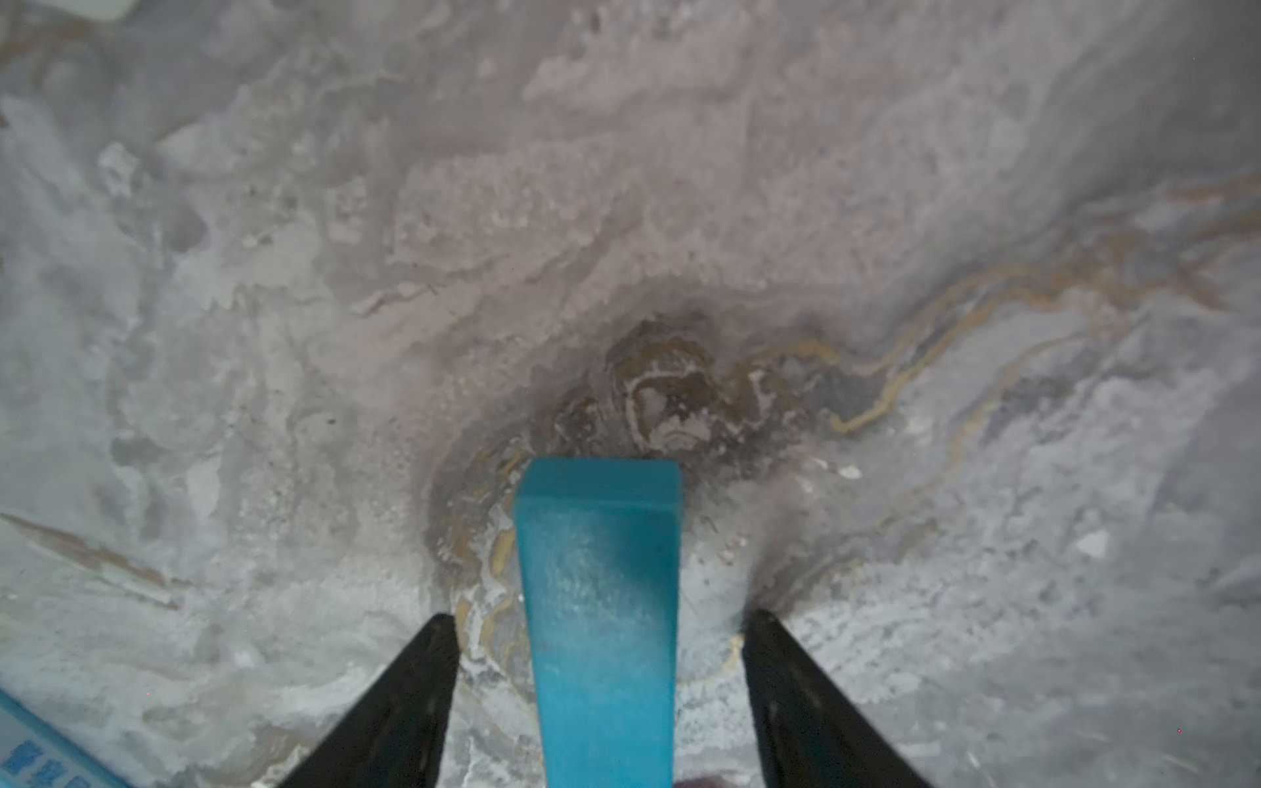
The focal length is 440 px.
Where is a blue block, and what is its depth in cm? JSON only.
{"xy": [597, 513], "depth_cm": 7.4}
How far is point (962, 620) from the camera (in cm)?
9.3
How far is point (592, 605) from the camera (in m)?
0.081
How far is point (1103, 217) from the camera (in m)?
0.067
